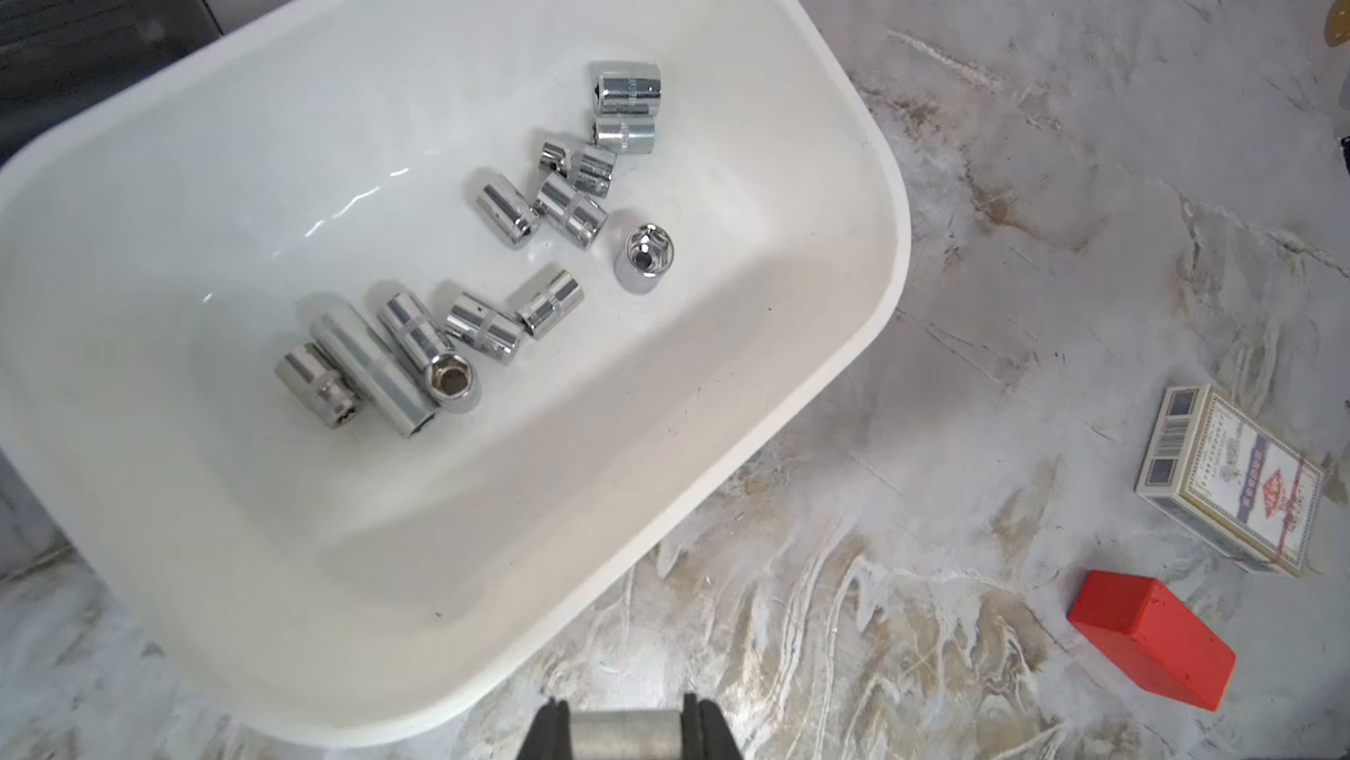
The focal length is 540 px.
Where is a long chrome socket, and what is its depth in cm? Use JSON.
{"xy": [344, 333], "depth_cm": 18.5}
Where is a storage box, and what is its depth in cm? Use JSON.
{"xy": [1222, 476], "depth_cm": 26.1}
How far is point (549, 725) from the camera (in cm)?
8.7
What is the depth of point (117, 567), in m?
0.121
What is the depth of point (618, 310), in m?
0.217
